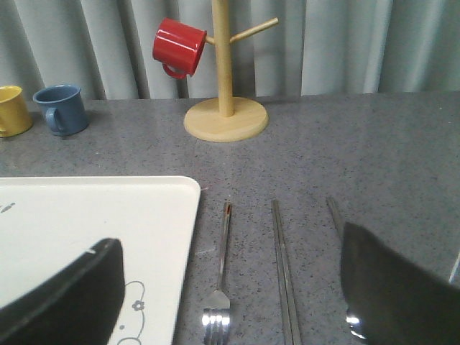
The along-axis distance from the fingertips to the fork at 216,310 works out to 160 millimeters.
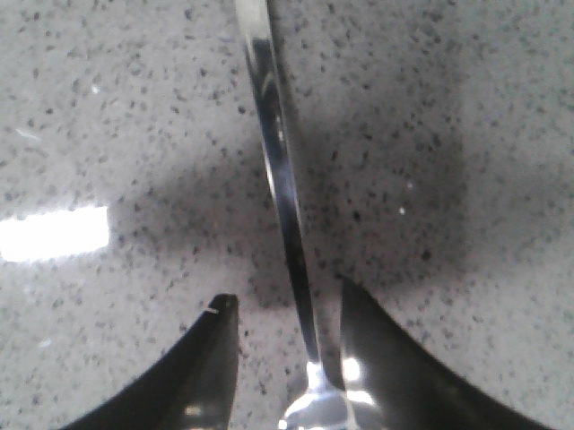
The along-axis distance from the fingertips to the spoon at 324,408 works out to 25 millimeters.
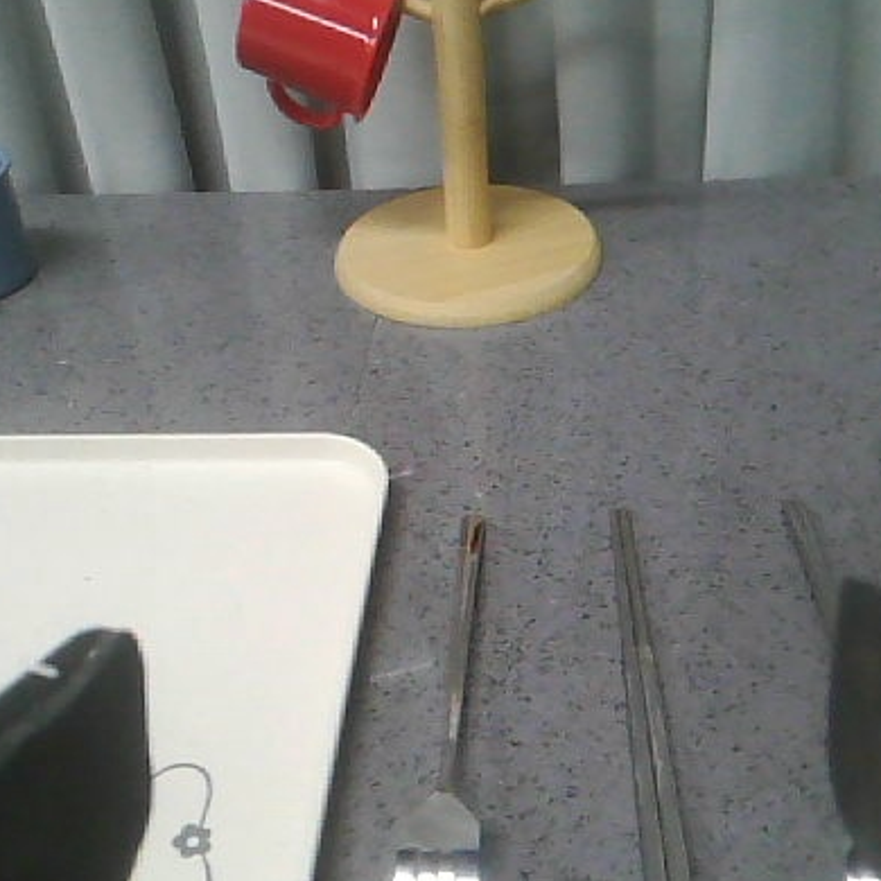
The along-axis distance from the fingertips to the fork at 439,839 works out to 164 millimeters.
